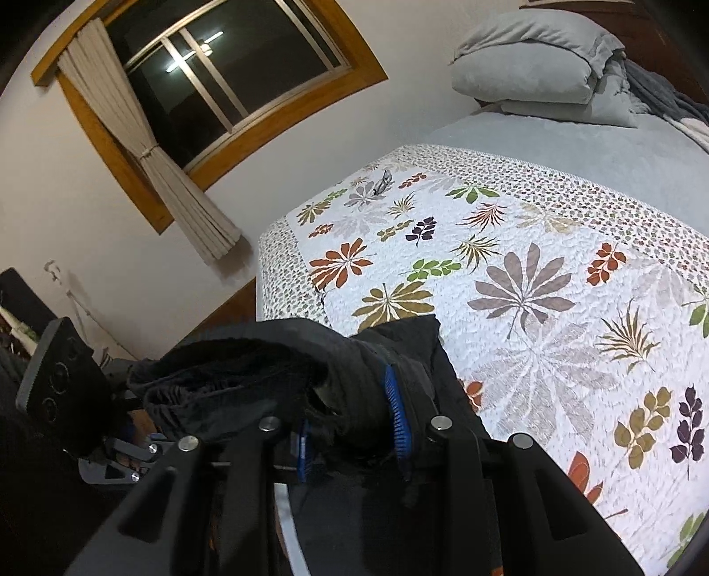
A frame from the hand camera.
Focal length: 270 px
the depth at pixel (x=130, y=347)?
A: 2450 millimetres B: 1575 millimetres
B
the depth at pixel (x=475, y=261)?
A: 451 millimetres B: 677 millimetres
A
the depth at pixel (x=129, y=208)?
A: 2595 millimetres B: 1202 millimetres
B
